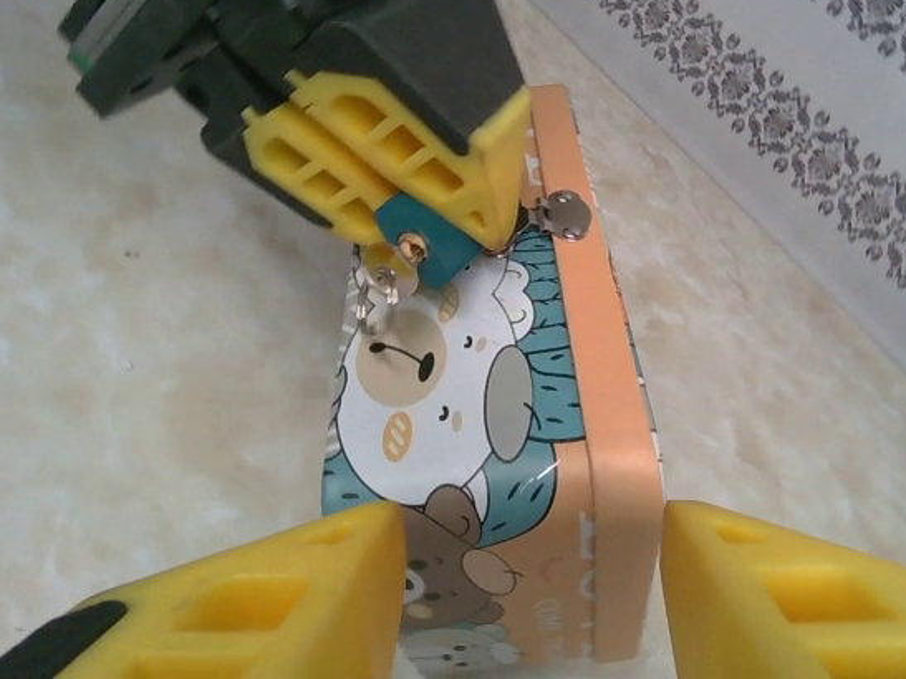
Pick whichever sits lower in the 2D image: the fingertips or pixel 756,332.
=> the fingertips
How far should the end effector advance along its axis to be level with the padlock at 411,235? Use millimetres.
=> around 76 mm
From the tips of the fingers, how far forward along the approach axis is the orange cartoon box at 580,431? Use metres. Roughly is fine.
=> around 0.04 m
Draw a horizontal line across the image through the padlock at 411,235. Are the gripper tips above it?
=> no
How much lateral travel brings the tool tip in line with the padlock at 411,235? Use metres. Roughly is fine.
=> left: 0.03 m
